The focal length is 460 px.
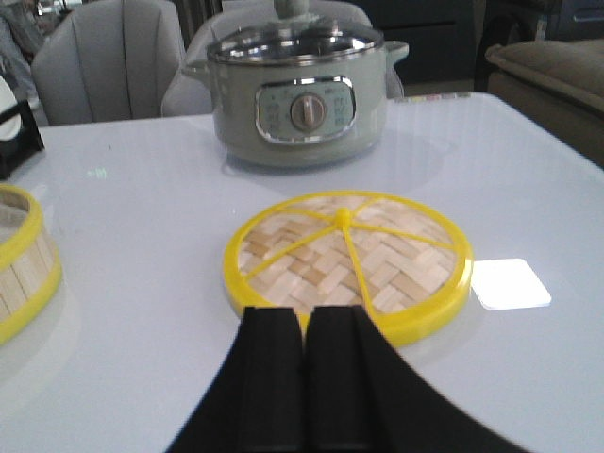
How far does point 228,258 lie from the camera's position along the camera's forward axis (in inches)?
16.53

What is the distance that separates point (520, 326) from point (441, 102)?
57.1cm

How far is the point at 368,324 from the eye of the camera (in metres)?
0.103

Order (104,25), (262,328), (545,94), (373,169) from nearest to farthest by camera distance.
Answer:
(262,328) < (373,169) < (545,94) < (104,25)

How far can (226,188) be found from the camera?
0.592 meters

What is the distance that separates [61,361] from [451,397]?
0.280m

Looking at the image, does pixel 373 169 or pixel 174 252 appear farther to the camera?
pixel 373 169

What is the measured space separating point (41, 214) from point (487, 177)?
1.599ft

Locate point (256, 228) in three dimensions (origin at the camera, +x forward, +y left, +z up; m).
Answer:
(0.452, 0.042, -0.013)

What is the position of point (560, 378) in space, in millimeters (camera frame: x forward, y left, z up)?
(307, -171, -107)

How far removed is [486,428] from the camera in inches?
2.74

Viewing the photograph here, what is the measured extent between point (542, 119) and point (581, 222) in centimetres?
102.1

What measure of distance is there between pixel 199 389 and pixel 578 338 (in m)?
0.271

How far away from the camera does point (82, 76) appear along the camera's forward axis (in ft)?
4.792

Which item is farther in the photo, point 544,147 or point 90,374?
point 544,147

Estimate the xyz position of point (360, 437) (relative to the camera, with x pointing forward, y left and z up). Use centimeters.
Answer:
(7.6, -1.0, -3.6)

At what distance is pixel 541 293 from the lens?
0.379 metres

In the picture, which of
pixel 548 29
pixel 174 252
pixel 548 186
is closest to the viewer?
pixel 174 252

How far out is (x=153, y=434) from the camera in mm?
292

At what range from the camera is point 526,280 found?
0.396 m

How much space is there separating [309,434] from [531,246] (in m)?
0.420

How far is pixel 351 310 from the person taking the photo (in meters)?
0.110

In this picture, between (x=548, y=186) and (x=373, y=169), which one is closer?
(x=548, y=186)
